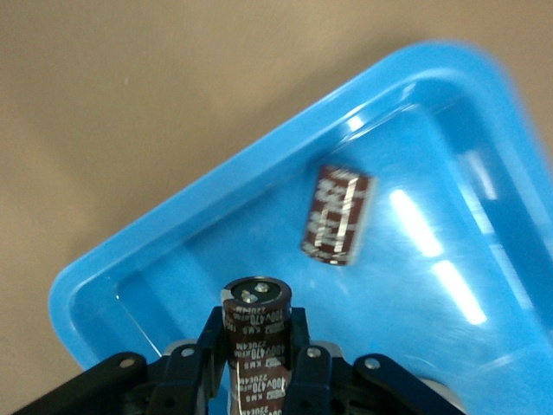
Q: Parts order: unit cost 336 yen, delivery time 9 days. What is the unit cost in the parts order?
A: The unit cost is 336 yen.
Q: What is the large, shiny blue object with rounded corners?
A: A plastic tray
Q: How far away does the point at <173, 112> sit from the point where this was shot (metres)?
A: about 0.186 m
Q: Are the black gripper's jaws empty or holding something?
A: Holding something
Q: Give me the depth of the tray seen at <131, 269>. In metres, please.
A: about 0.199 m
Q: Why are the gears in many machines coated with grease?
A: Grease reduces friction and wear between the gear teeth.
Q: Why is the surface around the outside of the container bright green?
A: It isn't green; the surface around it is tan or light brown.
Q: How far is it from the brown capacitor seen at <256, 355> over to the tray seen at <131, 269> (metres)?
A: about 0.106 m
